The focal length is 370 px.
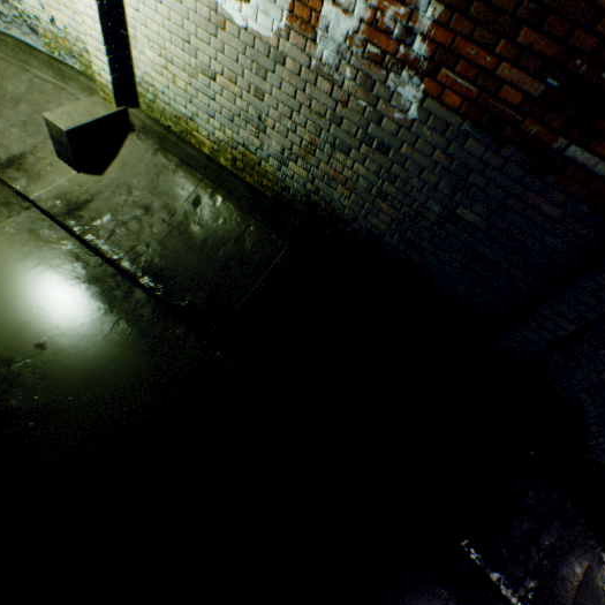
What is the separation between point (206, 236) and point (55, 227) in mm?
1625

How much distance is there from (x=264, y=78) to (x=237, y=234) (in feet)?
5.05

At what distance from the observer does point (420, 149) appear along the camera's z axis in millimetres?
2845

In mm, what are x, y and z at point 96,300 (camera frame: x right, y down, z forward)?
(-2065, -18, 3731)

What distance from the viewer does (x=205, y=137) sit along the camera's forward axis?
4.10 metres

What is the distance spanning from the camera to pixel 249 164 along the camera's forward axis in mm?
3978

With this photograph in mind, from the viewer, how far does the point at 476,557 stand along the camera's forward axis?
348 cm

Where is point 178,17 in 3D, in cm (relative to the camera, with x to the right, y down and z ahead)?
(-110, -251, 336)

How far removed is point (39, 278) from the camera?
3.72 metres

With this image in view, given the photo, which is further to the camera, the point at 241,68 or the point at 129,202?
the point at 129,202

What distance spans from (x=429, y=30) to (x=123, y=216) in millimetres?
3422

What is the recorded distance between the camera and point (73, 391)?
3.21m

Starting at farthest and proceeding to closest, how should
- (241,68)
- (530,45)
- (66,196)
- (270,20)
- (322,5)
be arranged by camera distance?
(66,196), (241,68), (270,20), (322,5), (530,45)

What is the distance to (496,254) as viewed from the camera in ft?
9.90

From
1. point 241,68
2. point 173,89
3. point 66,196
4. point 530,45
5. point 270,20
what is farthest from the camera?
point 66,196

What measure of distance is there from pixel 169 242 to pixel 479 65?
10.6 feet

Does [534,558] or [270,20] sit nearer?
[270,20]

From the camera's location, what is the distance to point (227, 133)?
153 inches

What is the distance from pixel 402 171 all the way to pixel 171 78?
261 cm

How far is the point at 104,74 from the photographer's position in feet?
13.4

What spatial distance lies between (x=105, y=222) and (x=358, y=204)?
109 inches

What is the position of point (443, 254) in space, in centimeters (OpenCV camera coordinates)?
(126, -43, 330)

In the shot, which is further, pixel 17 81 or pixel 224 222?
pixel 17 81
